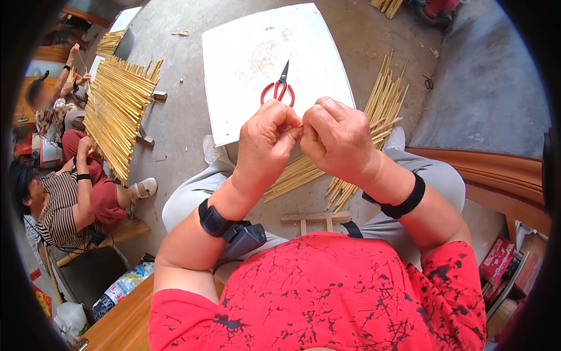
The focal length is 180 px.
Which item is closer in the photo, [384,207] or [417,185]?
[417,185]

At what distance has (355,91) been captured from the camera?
0.670m

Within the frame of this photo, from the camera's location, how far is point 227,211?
21.6 centimetres

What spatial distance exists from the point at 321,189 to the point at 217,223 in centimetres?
56.1

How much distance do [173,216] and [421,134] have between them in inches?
34.04

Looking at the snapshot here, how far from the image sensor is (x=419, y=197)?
0.186m

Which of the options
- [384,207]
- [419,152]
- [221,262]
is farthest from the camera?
[419,152]

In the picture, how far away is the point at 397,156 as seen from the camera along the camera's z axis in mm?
490

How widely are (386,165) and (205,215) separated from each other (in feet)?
0.808

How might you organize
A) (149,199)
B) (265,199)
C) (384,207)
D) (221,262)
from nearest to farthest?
(384,207) → (221,262) → (265,199) → (149,199)

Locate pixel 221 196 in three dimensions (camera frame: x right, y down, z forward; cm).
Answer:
(-7.8, 2.9, 22.2)

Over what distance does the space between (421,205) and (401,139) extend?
54.9 cm

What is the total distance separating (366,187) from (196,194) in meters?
0.299

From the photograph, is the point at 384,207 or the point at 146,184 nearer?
the point at 384,207

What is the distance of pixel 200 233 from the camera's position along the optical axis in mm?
220

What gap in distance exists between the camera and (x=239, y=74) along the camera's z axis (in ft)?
1.484

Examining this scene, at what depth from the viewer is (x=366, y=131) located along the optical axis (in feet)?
0.575

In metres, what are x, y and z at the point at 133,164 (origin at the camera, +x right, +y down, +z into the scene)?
(-0.857, -0.050, 0.778)

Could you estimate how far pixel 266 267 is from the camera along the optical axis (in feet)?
0.705

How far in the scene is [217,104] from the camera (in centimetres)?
47.1

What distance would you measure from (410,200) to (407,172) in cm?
3.9

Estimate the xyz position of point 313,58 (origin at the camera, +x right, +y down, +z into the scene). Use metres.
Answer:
(0.090, -0.324, 0.427)

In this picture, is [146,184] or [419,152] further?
[146,184]
